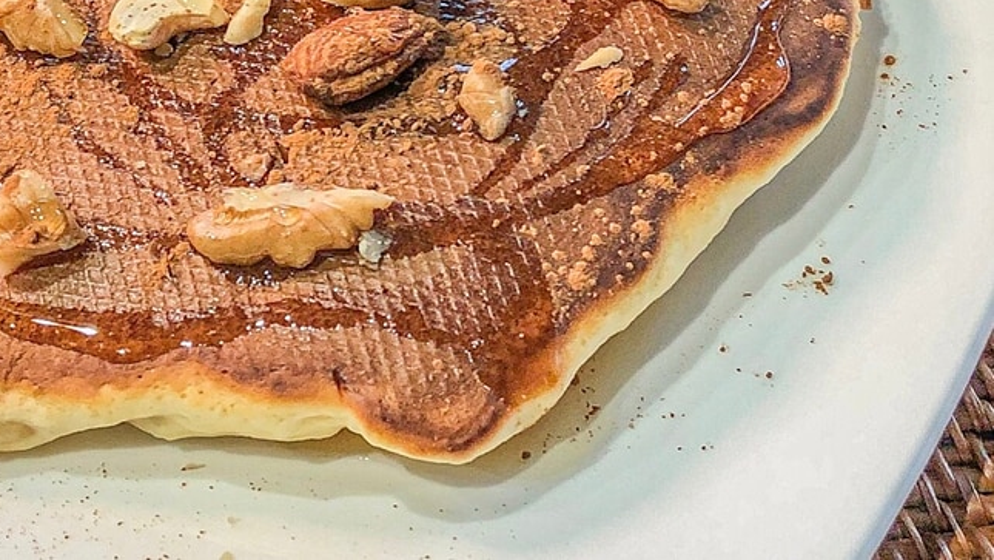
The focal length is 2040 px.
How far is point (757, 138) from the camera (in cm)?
29.5
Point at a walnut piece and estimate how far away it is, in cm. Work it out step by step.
Position in the image: (284, 224)
Endpoints: (188, 236), (392, 201)
Size in pixels = sqrt((392 - 188)^2 + (236 - 201)^2) = 207 px
True size ≈ 2.8 cm
Depth = focal length * true size / size in pixels = 2040 * 2.8 / 207 = 27.6 cm
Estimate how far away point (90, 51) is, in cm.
29.6
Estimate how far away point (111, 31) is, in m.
0.295
